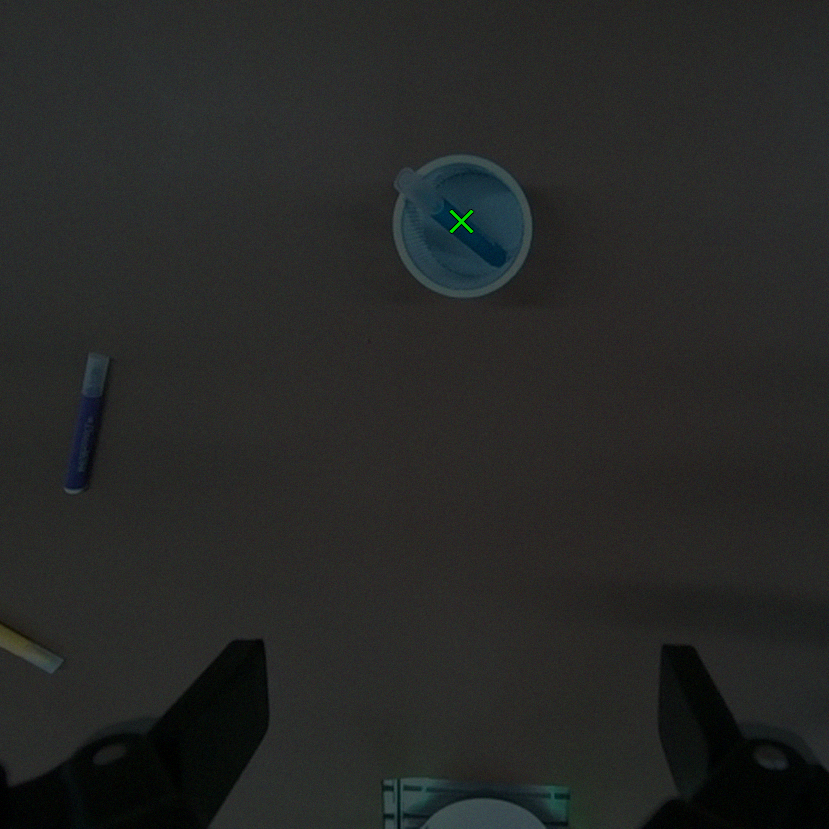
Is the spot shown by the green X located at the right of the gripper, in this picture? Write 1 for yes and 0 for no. 0
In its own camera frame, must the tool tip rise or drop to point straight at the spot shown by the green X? up
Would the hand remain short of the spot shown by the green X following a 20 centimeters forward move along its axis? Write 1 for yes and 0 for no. 1
